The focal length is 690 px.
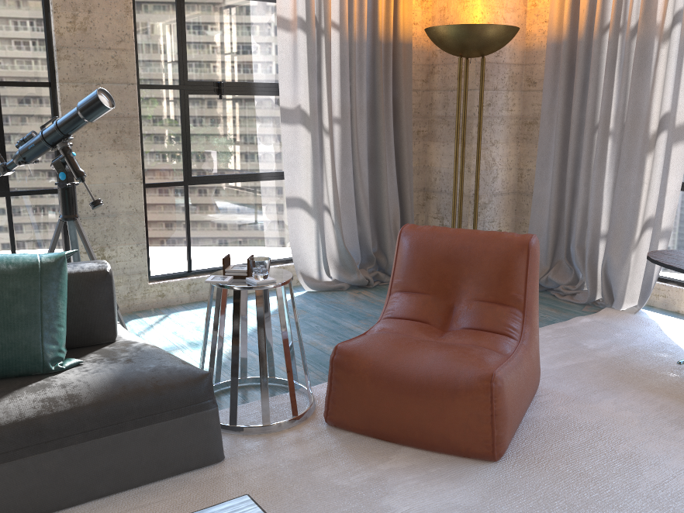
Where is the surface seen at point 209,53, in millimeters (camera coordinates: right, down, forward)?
(-874, -1340, 4555)

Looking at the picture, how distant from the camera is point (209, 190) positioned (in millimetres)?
4728

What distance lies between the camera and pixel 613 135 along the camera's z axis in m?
4.53

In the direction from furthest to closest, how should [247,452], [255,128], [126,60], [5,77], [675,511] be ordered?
[255,128] > [126,60] > [5,77] > [247,452] > [675,511]

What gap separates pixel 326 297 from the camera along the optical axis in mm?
4853

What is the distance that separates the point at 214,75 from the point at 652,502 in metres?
3.60

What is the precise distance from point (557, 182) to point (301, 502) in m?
3.39

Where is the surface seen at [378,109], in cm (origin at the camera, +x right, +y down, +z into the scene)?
(27, -107, 502)

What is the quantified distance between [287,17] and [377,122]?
0.98m

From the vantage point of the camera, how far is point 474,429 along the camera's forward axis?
2.59 m

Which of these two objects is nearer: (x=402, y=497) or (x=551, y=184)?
(x=402, y=497)

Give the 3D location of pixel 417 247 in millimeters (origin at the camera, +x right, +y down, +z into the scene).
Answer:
(357, -42, 3244)

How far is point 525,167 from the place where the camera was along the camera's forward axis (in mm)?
5479

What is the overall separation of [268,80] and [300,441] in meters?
2.88

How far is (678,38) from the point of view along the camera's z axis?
423 centimetres

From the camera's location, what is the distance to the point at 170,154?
4529mm

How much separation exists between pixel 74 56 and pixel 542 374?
3169mm

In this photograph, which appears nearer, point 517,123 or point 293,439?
point 293,439

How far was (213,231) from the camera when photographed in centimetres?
480

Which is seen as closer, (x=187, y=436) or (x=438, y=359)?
(x=187, y=436)

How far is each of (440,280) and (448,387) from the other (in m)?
0.70

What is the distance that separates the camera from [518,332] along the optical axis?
3.00m

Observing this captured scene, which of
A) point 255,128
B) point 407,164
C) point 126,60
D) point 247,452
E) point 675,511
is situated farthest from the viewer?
point 407,164
